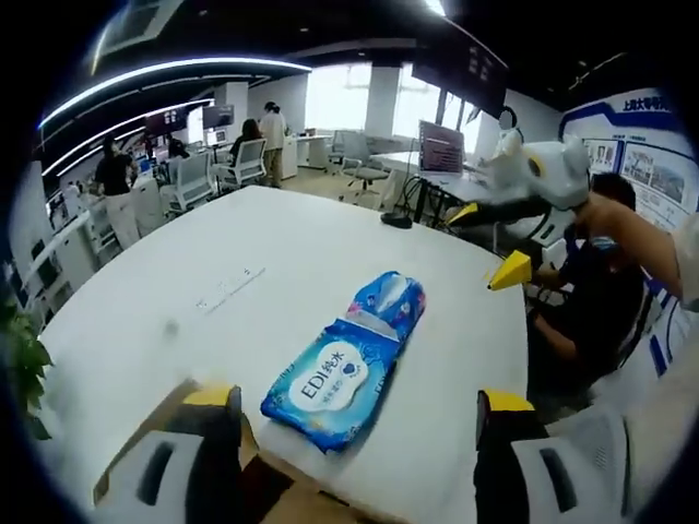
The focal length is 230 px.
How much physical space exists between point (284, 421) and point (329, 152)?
14.547ft

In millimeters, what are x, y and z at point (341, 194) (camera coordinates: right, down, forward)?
(-266, -1243, 3040)

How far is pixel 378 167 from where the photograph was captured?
263.1 centimetres

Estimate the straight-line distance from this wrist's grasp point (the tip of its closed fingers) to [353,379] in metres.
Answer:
0.144

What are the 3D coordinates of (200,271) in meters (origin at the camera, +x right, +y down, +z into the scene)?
(-0.374, -0.030, 0.444)

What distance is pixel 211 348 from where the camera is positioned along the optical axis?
0.996ft

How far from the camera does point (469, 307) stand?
17.01 inches

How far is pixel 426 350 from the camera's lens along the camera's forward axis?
1.133 ft

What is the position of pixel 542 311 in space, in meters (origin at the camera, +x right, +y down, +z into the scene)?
(0.666, 0.101, 0.647)

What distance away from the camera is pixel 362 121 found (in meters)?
3.626

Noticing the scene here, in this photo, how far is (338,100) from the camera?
137.11 inches

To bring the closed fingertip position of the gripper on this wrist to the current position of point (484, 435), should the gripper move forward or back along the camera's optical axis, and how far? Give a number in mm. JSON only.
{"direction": "back", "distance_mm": 60}

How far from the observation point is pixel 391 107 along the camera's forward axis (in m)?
3.327

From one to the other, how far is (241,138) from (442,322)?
111.24 inches

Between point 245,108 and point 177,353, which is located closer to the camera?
point 177,353

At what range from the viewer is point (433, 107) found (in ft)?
10.215

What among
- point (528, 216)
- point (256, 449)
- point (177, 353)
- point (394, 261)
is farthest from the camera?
point (394, 261)

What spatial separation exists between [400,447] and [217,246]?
0.608m

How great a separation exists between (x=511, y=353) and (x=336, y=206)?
686mm

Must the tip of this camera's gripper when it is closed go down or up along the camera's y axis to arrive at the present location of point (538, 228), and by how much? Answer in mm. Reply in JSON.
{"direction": "up", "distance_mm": 108}

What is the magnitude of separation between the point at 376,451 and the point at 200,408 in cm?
23.1

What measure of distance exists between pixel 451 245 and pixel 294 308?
0.478 m

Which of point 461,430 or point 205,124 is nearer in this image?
point 461,430

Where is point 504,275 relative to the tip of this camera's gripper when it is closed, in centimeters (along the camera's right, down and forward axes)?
(13.2, -5.8, 5.5)

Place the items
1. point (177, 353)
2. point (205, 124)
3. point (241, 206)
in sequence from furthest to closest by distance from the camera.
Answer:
point (205, 124) > point (241, 206) > point (177, 353)

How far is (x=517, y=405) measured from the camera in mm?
74

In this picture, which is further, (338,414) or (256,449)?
(338,414)
